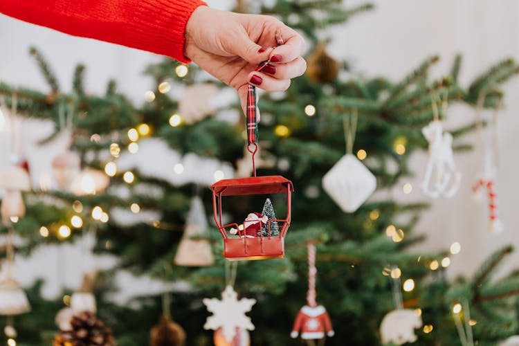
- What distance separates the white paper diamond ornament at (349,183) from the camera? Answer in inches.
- 50.4 inches
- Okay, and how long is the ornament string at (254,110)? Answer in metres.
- 0.144 metres
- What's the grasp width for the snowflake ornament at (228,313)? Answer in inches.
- 2.9 inches
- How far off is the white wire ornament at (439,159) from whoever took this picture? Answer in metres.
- 1.258 metres
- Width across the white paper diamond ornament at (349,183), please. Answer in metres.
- 0.076 metres
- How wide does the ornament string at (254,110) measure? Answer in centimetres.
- 1.0 centimetres
